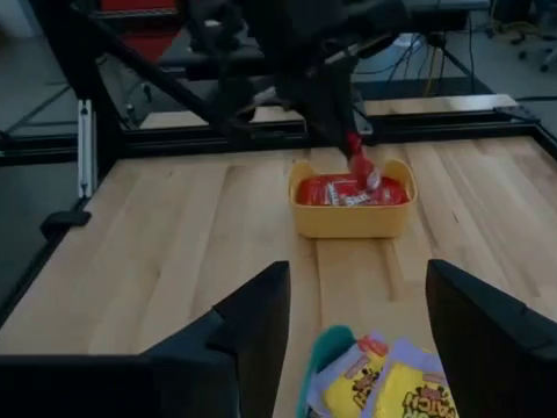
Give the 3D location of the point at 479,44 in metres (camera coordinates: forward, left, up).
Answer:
(3.605, -2.026, 1.654)

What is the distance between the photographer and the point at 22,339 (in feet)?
1.314

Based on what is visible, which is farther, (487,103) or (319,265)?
(487,103)

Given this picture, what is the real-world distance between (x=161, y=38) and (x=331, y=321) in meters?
2.497

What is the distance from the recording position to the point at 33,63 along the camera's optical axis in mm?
4043

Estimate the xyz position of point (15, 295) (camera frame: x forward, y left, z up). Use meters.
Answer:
(0.446, 0.291, -0.097)

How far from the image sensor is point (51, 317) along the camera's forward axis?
0.418m

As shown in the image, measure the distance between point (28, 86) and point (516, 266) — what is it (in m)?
4.092

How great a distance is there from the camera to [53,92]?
10.944 feet

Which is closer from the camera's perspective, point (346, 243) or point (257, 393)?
point (257, 393)

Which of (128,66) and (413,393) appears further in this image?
(128,66)

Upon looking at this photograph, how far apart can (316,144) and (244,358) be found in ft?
1.975

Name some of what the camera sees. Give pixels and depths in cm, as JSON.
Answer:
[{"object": "yellow tray", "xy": [353, 217], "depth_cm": 43.5}]

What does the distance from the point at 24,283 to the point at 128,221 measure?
0.135 metres

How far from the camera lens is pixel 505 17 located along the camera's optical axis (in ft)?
12.461

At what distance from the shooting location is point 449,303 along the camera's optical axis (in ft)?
0.269

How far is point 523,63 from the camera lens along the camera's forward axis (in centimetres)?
311.4

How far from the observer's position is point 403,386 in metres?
0.260
